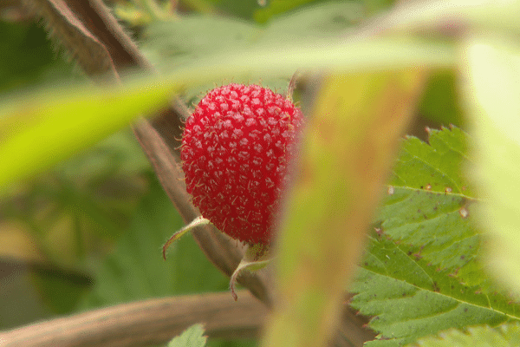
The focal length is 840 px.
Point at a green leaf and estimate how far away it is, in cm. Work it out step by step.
Position in the image: (432, 201)
Edges: (430, 130), (438, 267)
Span in the image = √((438 - 430)² + (267 - 130)²) = 137 px
True span ≈ 1.9 cm
Depth = focal length · true span / span in the image = 840 · 1.9 / 137 = 11.6 cm
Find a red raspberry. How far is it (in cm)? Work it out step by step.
Position in the image: (240, 157)
Edges: (233, 237), (245, 86)
Span in the image = √((245 - 233)² + (237 - 86)²) = 151 px
True span ≈ 2.1 cm
Depth = focal length · true span / span in the image = 840 · 2.1 / 151 = 11.7 cm
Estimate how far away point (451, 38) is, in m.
0.069
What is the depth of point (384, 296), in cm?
11.7
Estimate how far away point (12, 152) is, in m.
0.063
